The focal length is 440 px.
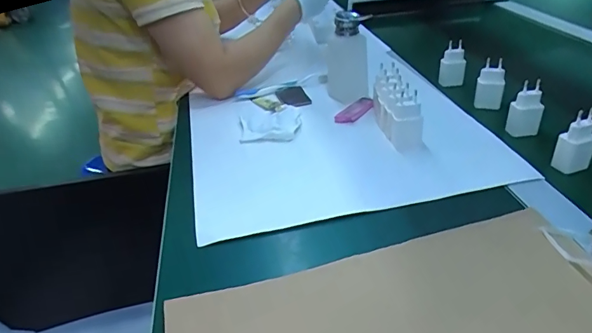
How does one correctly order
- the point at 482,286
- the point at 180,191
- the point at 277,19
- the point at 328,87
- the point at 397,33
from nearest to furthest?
the point at 180,191 → the point at 482,286 → the point at 328,87 → the point at 277,19 → the point at 397,33

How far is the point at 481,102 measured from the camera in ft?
2.379

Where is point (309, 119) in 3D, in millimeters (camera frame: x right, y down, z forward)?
(21, -73, 684)

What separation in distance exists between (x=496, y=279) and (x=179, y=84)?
616mm

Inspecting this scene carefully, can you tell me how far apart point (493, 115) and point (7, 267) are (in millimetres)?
895

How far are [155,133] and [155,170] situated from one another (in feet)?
0.219

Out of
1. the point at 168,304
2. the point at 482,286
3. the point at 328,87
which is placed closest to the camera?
the point at 168,304

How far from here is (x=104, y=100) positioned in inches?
30.47

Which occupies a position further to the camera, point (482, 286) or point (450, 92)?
point (450, 92)

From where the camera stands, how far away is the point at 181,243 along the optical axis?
47.0cm

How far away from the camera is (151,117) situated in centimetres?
78.3

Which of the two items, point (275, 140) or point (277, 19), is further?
point (277, 19)

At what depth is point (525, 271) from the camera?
1.991 ft

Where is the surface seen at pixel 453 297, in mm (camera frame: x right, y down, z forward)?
(222, 183, 619)

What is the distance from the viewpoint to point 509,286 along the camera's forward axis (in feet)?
2.024

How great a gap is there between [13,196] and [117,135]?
0.196 meters

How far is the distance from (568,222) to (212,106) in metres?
0.565

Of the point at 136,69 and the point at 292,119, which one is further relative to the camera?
the point at 136,69

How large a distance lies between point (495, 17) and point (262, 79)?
0.751m

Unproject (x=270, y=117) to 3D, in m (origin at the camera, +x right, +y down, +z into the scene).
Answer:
(-0.041, -0.079, 0.705)

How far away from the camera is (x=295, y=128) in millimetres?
659

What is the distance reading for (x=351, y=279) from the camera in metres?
0.401

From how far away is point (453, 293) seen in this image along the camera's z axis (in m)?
0.618
